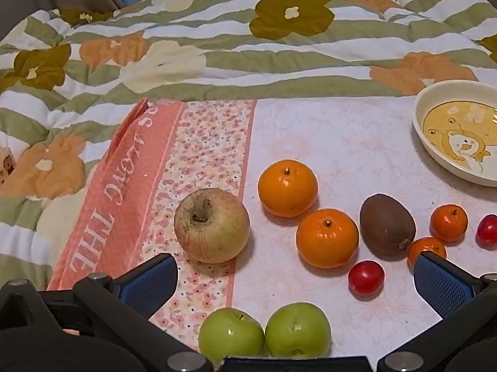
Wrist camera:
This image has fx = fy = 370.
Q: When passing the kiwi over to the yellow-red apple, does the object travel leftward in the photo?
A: yes
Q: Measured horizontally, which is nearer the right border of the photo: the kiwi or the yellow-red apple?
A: the kiwi
